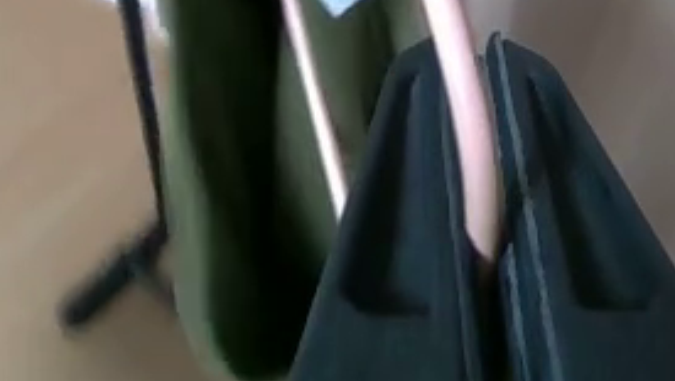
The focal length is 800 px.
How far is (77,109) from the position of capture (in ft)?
4.141

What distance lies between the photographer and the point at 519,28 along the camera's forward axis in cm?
86.5

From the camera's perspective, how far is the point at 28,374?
1.105 m

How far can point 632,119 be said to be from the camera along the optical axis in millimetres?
873

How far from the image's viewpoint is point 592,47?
0.819 meters

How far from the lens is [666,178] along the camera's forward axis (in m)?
0.905

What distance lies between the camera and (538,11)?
2.715 ft

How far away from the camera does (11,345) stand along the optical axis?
1121mm
